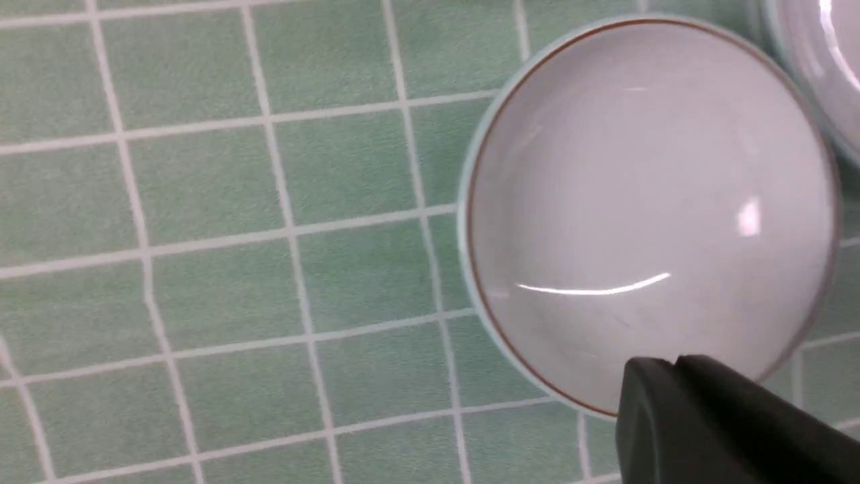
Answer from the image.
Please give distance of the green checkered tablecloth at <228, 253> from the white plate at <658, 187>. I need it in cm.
Roughly 15.7 cm.
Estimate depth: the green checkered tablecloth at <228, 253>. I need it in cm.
Roughly 21.1 cm.
